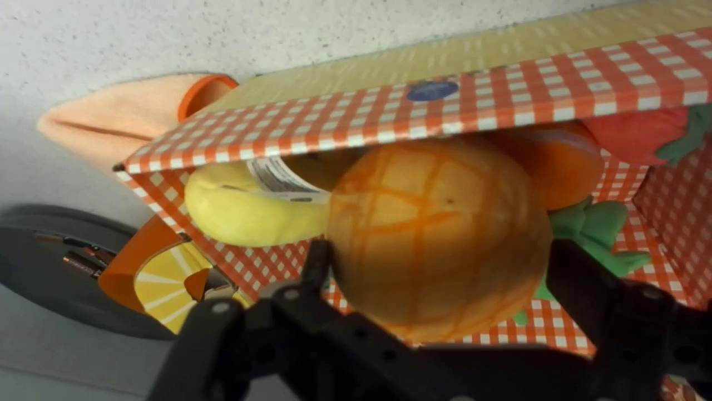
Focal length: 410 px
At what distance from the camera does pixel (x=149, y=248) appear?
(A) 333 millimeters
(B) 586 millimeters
(A) 333 millimeters
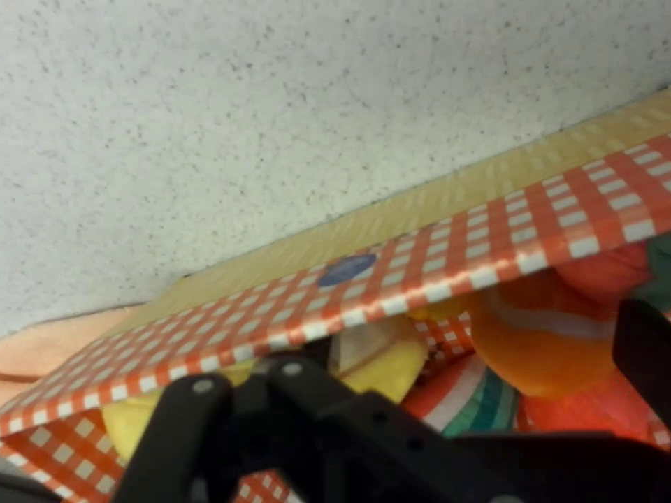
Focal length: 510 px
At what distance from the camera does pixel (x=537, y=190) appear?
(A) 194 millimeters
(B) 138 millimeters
(B) 138 millimeters
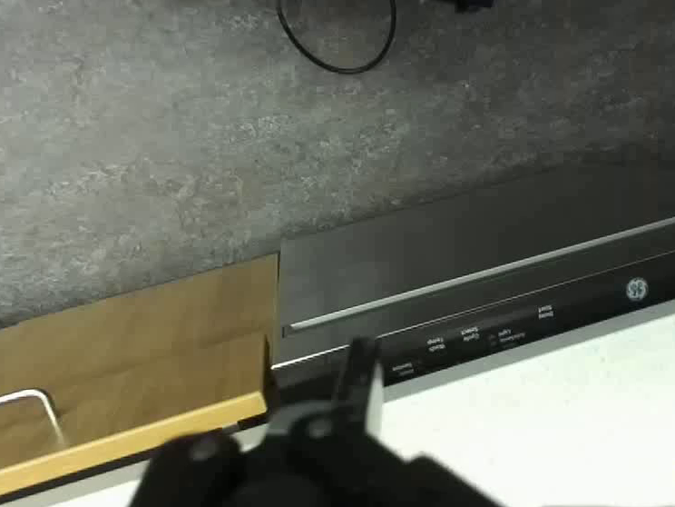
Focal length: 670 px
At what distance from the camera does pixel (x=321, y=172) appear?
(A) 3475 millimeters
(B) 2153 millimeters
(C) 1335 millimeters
(C) 1335 millimeters
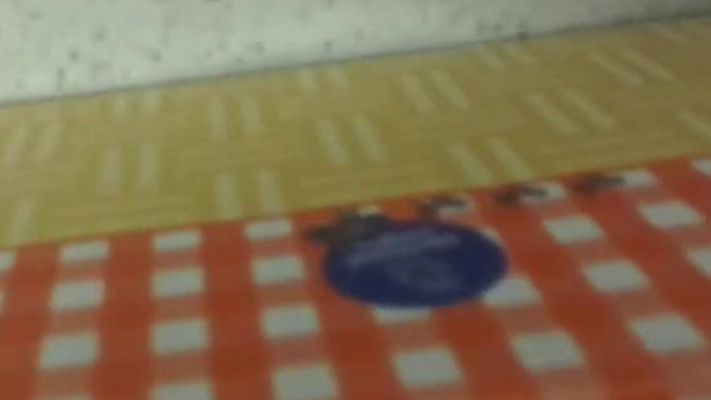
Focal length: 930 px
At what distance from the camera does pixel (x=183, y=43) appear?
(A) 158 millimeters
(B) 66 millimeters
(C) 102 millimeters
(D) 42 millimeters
(A) 158 millimeters
